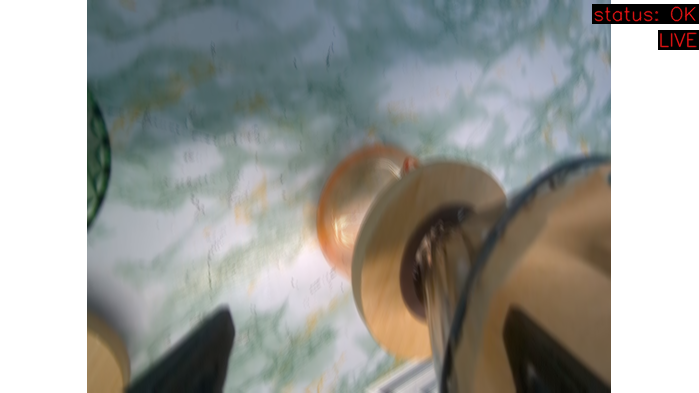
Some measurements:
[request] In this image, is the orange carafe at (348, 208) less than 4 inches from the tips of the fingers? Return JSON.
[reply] {"value": false}
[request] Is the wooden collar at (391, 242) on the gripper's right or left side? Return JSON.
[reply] {"value": "right"}
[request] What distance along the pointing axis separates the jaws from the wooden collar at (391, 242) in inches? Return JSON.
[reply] {"value_in": 1.5}
